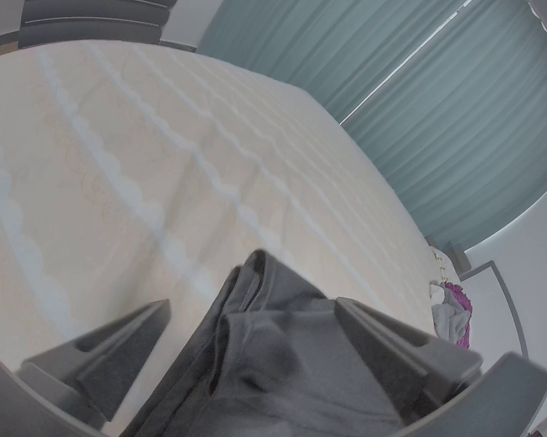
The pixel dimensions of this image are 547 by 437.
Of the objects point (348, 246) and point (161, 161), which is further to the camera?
point (348, 246)

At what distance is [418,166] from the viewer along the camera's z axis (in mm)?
1270

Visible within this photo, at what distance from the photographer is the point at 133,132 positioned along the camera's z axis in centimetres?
13.3

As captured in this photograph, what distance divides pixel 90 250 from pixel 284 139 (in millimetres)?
334

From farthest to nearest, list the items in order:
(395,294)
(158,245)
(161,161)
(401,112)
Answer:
(401,112), (395,294), (161,161), (158,245)

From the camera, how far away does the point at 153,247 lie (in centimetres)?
10.4

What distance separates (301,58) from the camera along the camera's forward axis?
122.6cm

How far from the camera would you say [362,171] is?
2.169ft

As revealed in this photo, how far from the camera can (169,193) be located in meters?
0.13

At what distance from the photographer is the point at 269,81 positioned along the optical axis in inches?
24.00

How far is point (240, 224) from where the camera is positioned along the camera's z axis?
165mm

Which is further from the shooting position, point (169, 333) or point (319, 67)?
point (319, 67)

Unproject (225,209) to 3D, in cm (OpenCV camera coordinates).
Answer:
(-4.2, -0.8, 16.1)

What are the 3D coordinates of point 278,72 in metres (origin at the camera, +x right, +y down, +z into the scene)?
(0.072, -1.253, 1.358)

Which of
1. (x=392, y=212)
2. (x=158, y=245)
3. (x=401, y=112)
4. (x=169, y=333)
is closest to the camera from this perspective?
(x=169, y=333)

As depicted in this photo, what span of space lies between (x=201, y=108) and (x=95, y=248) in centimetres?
22.5

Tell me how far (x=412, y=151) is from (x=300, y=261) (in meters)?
1.59

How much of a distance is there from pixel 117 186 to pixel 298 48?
1.77m

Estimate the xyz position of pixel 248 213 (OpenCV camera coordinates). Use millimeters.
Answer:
(-24, -4, 178)

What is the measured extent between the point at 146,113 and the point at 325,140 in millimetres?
503

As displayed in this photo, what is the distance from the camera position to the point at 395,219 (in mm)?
662

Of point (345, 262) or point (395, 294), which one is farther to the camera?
point (395, 294)

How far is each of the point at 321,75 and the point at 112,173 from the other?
1663 millimetres
